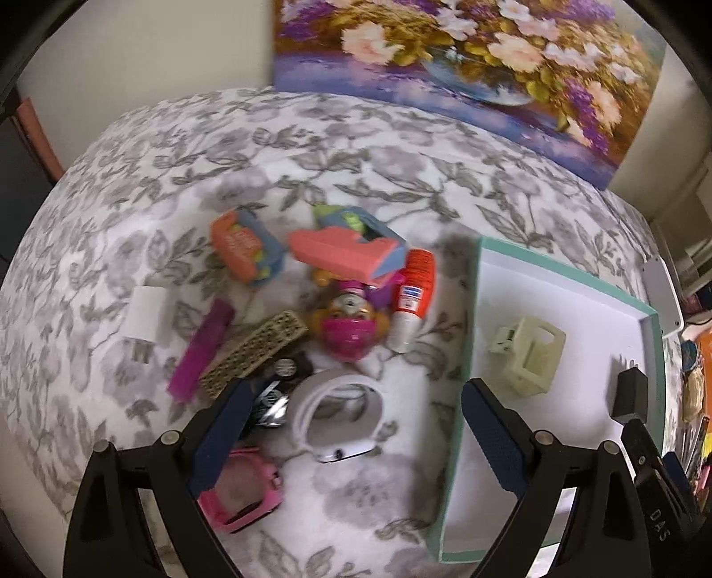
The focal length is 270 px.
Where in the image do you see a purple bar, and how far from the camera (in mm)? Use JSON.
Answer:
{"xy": [200, 351], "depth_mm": 167}

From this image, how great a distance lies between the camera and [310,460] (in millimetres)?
153

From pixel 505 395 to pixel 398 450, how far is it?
8.7 cm

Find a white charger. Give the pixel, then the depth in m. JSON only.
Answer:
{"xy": [145, 320], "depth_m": 0.156}

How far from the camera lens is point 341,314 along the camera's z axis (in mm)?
159

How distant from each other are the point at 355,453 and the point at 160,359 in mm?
161

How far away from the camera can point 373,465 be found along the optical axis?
15.4 centimetres

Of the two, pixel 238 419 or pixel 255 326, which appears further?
pixel 255 326

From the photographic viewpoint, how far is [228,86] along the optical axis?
1.155 ft

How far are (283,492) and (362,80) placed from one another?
1.589 ft

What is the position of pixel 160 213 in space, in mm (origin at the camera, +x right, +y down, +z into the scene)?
(-199, -95, 217)

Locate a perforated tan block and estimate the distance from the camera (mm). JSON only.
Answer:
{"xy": [254, 351], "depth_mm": 165}

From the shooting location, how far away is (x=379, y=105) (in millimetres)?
317

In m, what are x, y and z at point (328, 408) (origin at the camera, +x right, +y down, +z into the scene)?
(-0.017, 0.066, 0.167)

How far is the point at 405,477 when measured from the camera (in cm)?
15.1

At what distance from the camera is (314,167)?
246mm

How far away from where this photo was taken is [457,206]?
0.791 ft

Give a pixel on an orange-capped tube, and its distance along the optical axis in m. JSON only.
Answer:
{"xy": [412, 303], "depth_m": 0.178}

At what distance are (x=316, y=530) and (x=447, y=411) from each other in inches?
4.77

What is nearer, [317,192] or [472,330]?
[472,330]

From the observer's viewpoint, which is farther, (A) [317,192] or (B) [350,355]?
(A) [317,192]
